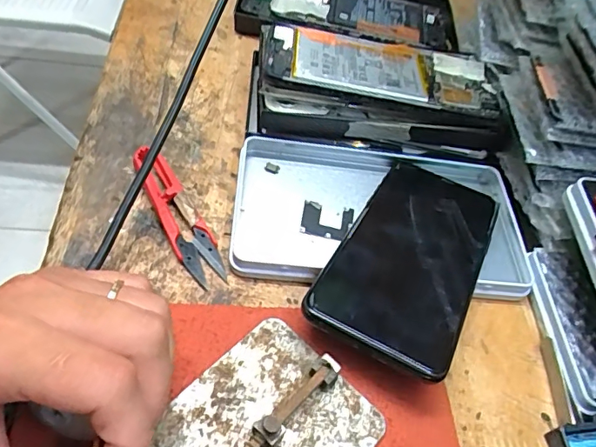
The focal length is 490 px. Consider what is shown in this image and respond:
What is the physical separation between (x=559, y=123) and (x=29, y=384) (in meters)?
0.282

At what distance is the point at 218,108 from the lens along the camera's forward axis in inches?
14.25

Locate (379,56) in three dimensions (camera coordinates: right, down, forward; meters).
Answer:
(0.058, -0.118, 0.347)

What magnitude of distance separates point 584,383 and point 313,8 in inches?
13.29

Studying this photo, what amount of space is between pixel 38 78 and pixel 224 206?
1.280 meters

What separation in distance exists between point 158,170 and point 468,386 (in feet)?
0.720

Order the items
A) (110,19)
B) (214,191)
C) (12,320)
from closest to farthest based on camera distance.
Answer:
(12,320) < (214,191) < (110,19)

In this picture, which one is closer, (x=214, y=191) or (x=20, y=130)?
(x=214, y=191)

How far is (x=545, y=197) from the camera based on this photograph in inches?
11.80

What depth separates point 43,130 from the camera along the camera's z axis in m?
1.208

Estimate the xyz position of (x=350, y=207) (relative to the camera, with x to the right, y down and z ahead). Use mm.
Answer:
(34, -11, 322)

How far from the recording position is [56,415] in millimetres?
190

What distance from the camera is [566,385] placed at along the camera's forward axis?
0.842 feet

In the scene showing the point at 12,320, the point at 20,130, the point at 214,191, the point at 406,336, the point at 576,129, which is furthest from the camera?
the point at 20,130

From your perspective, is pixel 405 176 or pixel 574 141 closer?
pixel 574 141

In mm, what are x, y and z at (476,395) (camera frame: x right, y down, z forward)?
(94, 90, 259)

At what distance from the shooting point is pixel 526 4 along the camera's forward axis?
320 millimetres

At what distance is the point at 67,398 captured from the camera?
0.163 m

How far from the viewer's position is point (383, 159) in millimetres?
343

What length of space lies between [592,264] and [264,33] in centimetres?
26.1

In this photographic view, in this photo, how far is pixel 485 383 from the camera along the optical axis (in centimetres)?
26.3

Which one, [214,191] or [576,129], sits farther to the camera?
[214,191]

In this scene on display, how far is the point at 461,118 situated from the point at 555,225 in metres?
0.090
